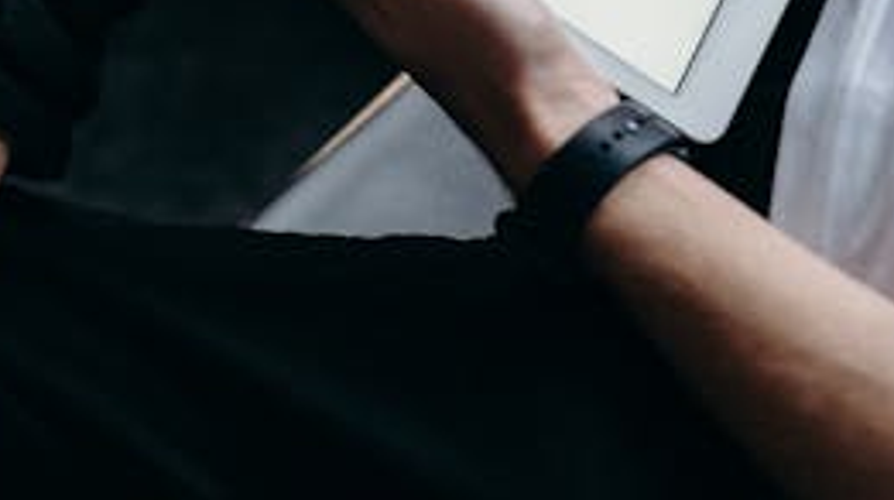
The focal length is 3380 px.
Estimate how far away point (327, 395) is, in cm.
103.4
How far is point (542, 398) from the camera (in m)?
1.037
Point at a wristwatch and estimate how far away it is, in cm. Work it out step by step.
Location: (587, 176)
Edge pixels: (512, 241), (659, 114)
Apparent span = sqrt((659 - 512)**2 + (241 - 114)**2) = 194 px
Actual span ~ 6.0 cm
Distance = focal length * actual span / apparent span = 3380 * 6.0 / 194 = 104.5 cm
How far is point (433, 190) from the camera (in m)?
1.189
